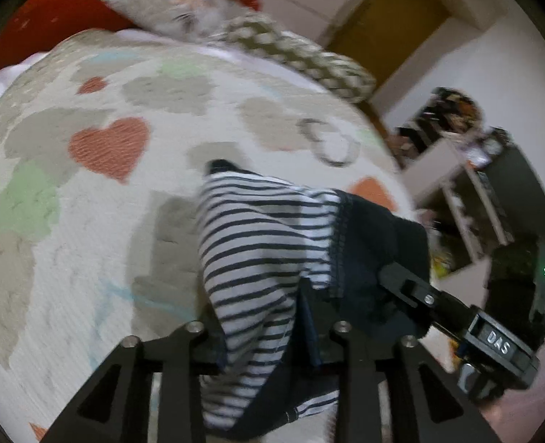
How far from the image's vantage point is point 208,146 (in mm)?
221

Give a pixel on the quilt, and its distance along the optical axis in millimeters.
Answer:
[92,236], 126 millimeters

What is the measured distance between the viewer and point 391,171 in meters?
0.411

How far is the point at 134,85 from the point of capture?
20.9 cm

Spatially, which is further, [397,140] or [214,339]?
[397,140]

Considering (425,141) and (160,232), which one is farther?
(425,141)

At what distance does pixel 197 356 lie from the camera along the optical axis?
2.51 inches

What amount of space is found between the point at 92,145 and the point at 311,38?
205.6 cm

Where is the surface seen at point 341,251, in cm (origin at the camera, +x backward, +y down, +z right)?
(-14.0, 1.9, 4.5)

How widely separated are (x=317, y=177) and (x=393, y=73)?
306.2cm

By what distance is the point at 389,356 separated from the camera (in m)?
0.064

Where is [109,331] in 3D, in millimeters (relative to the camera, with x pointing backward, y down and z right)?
(-104, 73, -109)

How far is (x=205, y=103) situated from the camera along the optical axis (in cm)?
25.3

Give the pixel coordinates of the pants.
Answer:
[265,244]

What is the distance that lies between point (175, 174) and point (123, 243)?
80 mm

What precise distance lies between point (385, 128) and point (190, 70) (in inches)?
107.53

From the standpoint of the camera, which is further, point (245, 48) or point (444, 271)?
point (444, 271)

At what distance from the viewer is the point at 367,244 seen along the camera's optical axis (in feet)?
0.477

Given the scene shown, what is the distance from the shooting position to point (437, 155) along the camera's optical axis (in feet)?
3.994
